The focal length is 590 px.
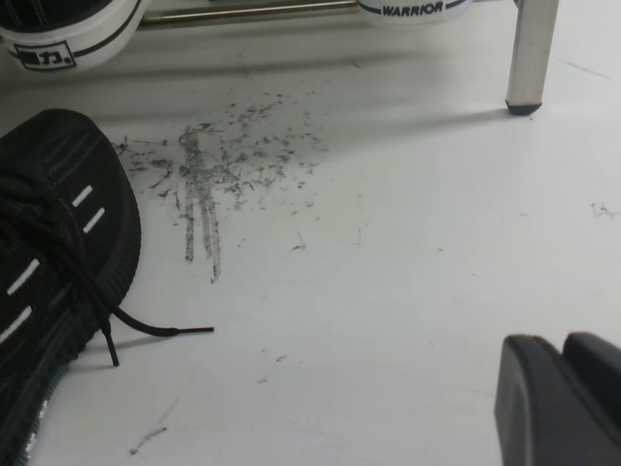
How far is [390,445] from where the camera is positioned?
0.765ft

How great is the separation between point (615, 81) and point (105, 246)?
0.350 m

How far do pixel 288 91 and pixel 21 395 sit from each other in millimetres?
287

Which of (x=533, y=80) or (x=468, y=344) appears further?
(x=533, y=80)

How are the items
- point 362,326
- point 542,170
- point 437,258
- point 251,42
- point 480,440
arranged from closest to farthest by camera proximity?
1. point 480,440
2. point 362,326
3. point 437,258
4. point 542,170
5. point 251,42

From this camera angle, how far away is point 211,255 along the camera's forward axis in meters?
0.322

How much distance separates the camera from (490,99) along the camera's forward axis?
40.6cm

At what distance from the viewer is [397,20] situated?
322 millimetres

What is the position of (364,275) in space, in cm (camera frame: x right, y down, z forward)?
(2.8, 2.2, 30.1)

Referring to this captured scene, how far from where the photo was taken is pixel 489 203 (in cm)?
33.0

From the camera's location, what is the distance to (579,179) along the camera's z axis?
1.102 ft

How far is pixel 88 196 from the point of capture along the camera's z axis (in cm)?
29.3

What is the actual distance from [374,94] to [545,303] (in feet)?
0.693

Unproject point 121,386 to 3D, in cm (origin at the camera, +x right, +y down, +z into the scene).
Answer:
(-8.6, 7.0, 26.7)

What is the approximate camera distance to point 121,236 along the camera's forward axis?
30.4 centimetres

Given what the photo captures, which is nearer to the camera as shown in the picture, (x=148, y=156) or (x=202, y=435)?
(x=202, y=435)

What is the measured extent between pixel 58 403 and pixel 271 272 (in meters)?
0.117

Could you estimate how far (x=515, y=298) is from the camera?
28.0 centimetres

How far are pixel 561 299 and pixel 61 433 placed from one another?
0.233 metres

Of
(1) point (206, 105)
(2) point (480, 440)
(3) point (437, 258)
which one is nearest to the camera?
(2) point (480, 440)

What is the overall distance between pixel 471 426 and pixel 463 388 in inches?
0.71

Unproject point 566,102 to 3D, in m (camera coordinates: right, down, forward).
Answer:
(0.171, -0.087, 0.394)
